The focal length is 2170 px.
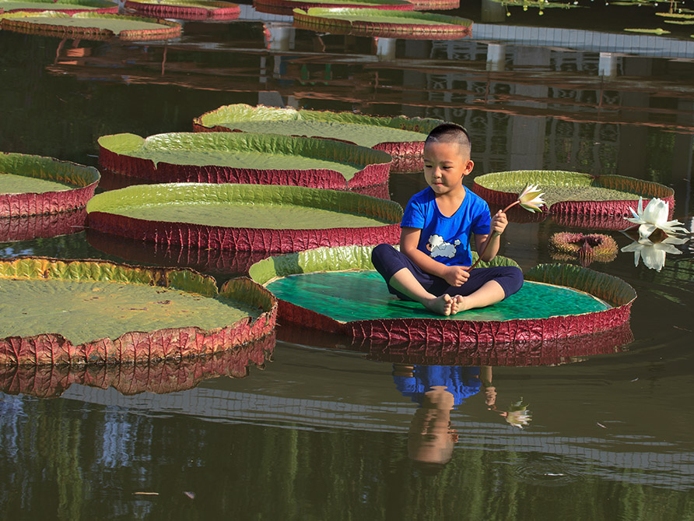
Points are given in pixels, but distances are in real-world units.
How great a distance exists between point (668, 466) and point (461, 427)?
2.24ft

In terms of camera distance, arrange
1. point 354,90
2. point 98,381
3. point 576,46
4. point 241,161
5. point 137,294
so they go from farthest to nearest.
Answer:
point 576,46 → point 354,90 → point 241,161 → point 137,294 → point 98,381

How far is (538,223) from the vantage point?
39.6ft

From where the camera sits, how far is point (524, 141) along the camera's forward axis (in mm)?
16637

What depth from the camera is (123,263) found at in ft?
28.6

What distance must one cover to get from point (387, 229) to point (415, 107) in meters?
8.78

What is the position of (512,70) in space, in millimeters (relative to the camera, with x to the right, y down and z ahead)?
(1831, -2103, 24012)

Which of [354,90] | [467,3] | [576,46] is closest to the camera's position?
[354,90]

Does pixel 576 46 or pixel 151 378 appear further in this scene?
pixel 576 46

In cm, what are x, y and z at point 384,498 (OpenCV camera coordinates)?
(9, 60, 544)

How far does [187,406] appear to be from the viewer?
647cm

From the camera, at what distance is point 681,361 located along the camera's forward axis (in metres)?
7.57

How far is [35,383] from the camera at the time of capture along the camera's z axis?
661cm

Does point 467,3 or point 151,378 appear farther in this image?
point 467,3

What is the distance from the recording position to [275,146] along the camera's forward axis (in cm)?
1444

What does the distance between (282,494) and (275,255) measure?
4214mm

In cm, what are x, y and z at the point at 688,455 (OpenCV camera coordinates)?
(96, 55, 609)

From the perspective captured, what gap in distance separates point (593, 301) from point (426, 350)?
120 centimetres

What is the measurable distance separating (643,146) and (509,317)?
8970 mm

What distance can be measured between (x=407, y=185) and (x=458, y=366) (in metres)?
6.70

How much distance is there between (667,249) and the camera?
702 cm

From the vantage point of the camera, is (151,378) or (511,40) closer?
(151,378)

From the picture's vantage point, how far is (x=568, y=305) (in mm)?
8431
